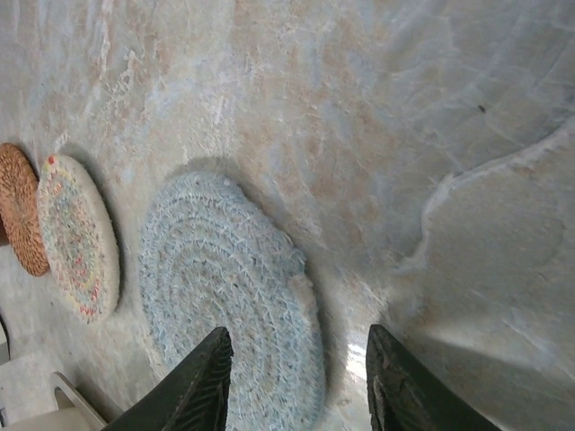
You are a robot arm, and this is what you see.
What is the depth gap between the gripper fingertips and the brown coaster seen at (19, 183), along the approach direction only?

About 17.4 cm

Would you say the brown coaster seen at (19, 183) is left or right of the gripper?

Left

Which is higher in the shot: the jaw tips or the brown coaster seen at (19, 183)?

The brown coaster seen at (19, 183)

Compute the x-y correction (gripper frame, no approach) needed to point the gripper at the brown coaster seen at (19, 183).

Left by 21.0 cm; down by 2.0 cm

